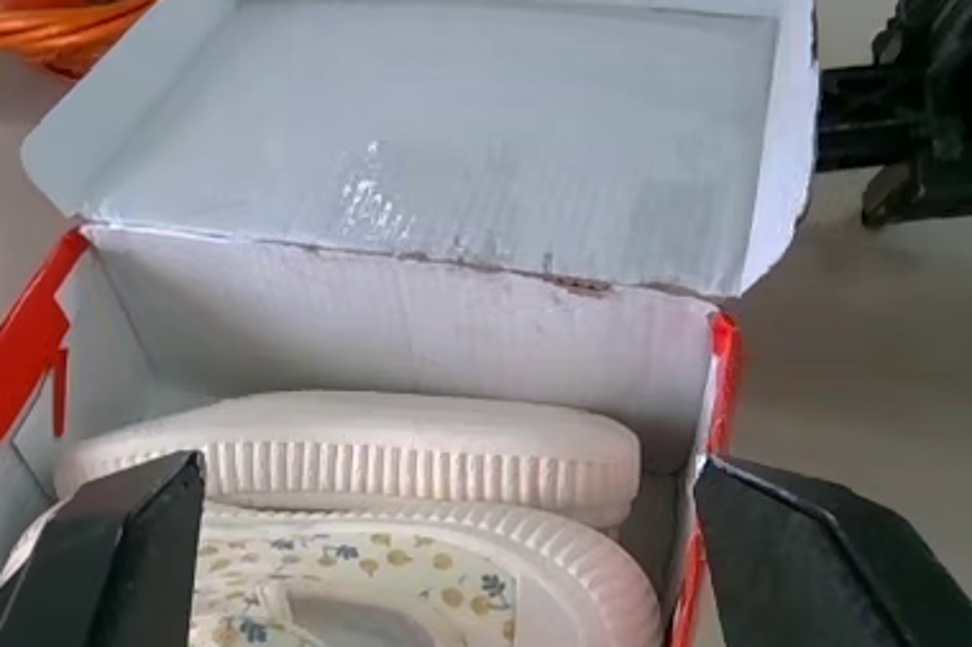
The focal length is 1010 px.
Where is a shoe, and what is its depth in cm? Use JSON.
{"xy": [308, 448], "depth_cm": 27.1}
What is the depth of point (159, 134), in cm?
32.2
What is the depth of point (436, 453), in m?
0.262
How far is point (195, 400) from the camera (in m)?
0.343
